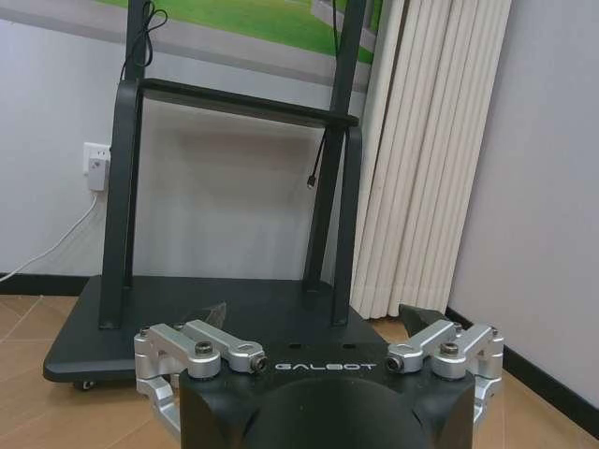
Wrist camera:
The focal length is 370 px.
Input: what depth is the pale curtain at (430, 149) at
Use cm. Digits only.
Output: 106
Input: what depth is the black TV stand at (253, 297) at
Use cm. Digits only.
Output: 99
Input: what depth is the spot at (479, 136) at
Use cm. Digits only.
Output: 109
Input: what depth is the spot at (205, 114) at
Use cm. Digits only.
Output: 101
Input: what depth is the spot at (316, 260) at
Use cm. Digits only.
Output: 109
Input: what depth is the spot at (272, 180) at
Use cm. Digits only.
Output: 111
